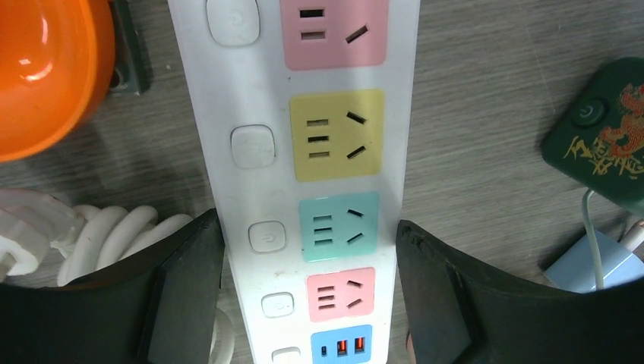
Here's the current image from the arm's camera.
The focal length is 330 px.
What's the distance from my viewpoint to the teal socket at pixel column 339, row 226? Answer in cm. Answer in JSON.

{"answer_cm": 12.6}

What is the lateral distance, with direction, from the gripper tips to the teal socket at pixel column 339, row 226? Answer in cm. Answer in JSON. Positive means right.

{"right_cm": 1.0}

